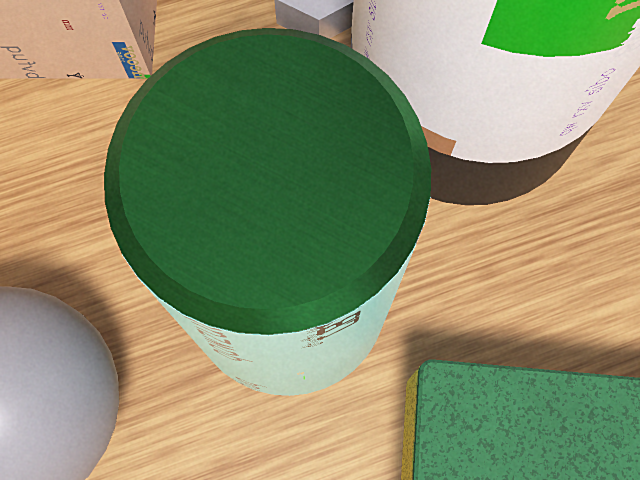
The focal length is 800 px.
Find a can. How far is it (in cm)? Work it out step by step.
Location: (271, 202)
Opposite edges: (162, 303), (400, 90)
Span in the image = √((400 - 162)² + (303 - 90)²) = 319 px
True span ≈ 6.5 cm
Depth = focal length · true span / span in the image = 800 · 6.5 / 319 = 16.3 cm
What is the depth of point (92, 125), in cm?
29.3
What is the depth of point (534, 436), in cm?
22.3
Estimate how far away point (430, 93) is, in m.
0.22
